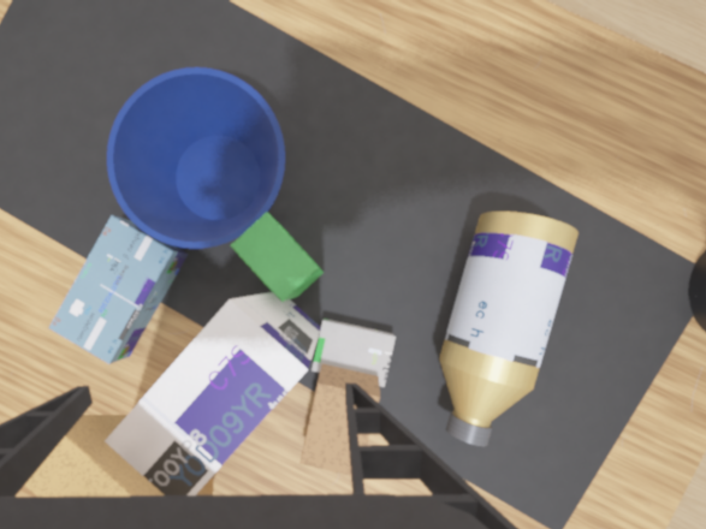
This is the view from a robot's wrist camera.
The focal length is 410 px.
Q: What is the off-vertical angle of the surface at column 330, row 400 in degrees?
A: ~74°.
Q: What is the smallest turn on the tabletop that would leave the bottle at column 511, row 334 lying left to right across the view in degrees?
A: ~75°.
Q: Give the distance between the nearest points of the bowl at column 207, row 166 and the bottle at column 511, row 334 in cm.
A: ~14 centimetres.
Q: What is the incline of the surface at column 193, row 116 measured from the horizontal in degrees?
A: ~63°.
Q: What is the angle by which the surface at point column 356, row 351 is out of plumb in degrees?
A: ~90°.
